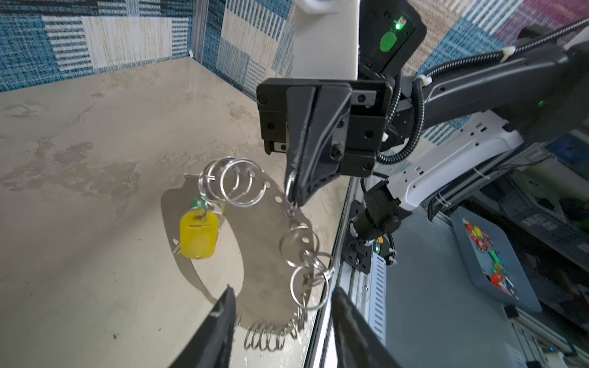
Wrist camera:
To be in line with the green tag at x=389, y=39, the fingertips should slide 10.1 centimeters right.
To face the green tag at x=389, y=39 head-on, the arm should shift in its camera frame up.
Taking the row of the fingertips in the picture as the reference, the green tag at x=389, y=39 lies above it.
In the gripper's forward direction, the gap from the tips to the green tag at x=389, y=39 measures 15.9 centimeters.
